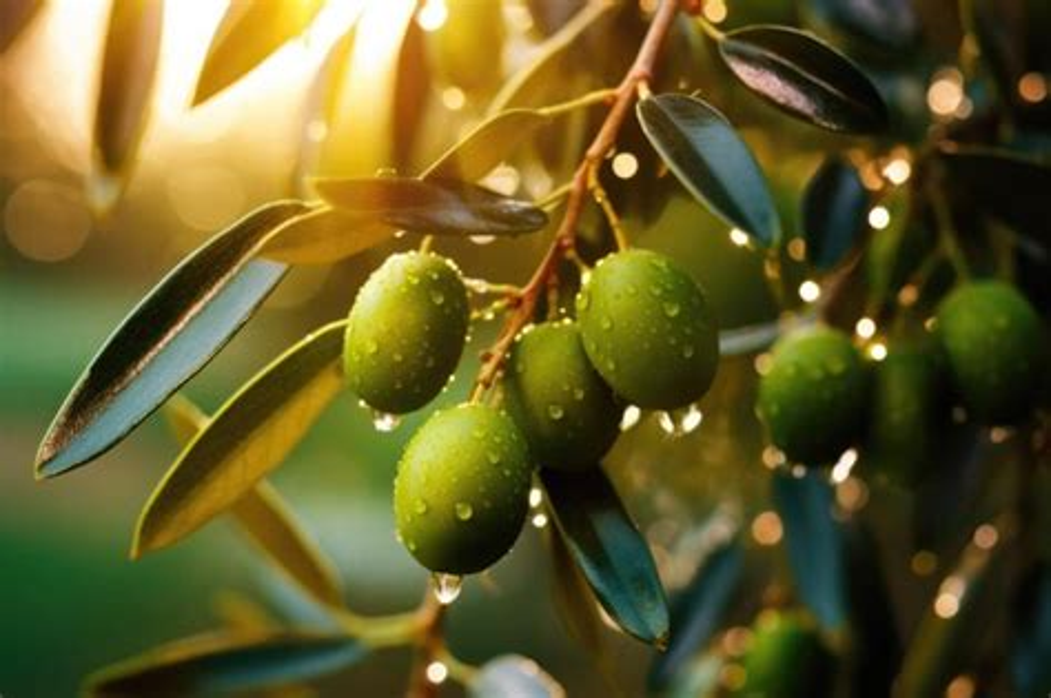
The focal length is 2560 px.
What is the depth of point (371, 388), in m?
0.368
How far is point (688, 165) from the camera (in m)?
0.370
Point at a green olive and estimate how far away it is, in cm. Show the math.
Position in the image: (462, 488)
Edge pixels: (442, 570), (482, 406)
Size in the image = √((482 − 442)² + (570 − 406)²) = 169 px
Physical size ≈ 2.4 cm
Depth = focal length × physical size ÷ size in the image = 2560 × 2.4 ÷ 169 = 36.4 cm
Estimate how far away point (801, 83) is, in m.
0.396
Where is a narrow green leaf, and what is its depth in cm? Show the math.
Position in the image: (165, 340)
Edge pixels: (38, 475), (296, 202)
Size in the image = √((296 − 38)² + (475 − 202)²) = 376 px
Physical size ≈ 5.4 cm
Depth = focal length × physical size ÷ size in the image = 2560 × 5.4 ÷ 376 = 36.8 cm
